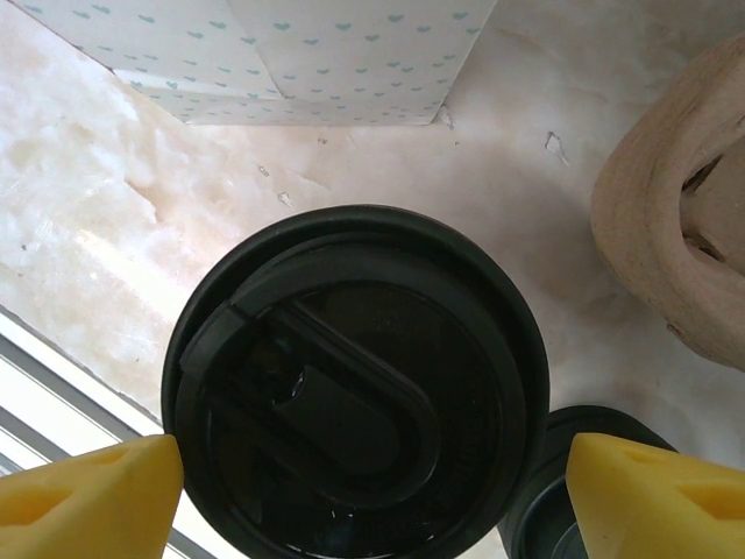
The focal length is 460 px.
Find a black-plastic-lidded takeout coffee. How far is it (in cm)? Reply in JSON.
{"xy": [355, 375], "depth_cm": 9.6}
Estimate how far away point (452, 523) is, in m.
0.10
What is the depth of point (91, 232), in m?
0.21
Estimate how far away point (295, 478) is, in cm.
10.1
